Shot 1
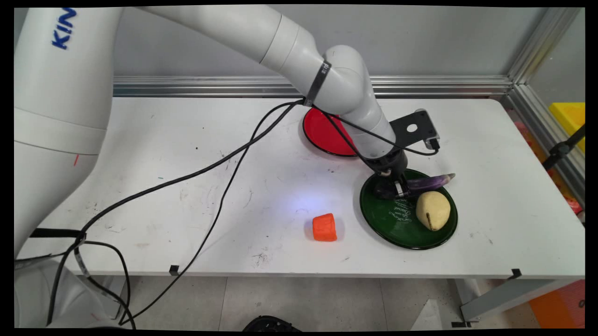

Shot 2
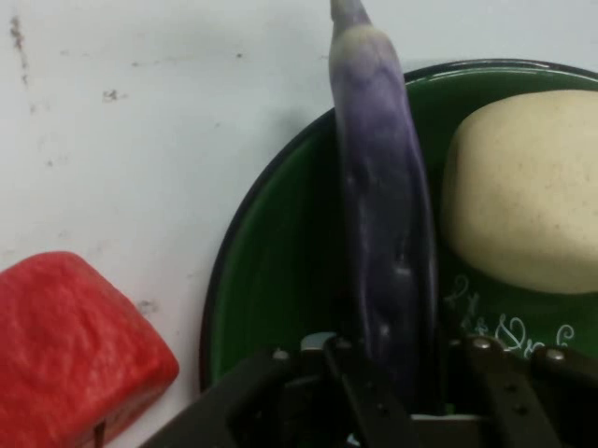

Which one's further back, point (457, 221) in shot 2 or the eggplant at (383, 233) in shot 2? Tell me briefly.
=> Farther: point (457, 221) in shot 2
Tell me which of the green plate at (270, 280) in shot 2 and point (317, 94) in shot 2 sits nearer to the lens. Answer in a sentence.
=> The green plate at (270, 280) in shot 2 sits closer.
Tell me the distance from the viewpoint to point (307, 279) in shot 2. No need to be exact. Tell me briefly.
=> Roughly 22 centimetres.
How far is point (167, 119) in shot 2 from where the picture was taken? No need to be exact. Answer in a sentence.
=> Its depth is about 25 centimetres.
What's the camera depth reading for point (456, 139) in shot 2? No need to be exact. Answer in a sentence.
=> I'd estimate 20 centimetres.
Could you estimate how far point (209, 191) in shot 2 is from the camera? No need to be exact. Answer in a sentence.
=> That's 24 centimetres.
